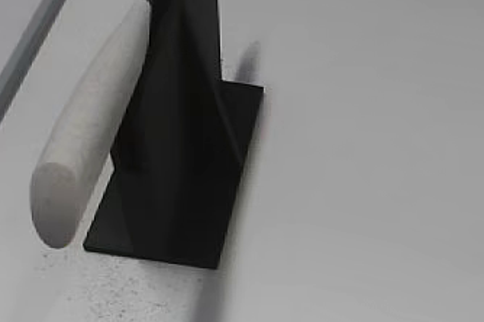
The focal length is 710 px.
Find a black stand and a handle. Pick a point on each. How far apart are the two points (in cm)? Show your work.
Black stand: at (183, 139), depth ≈ 40.2 cm
Handle: at (73, 155), depth ≈ 25.6 cm
Gap in the image plane ≈ 3.2 cm
Depth gap = 40.2 − 25.6 = 14.6 cm
Straight-line distance = √(gap in the image plane² + depth gap²) = √(3.2² + 14.6²) = 14.9 cm
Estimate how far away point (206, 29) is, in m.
0.417
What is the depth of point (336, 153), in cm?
46.8
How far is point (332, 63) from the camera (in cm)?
52.0
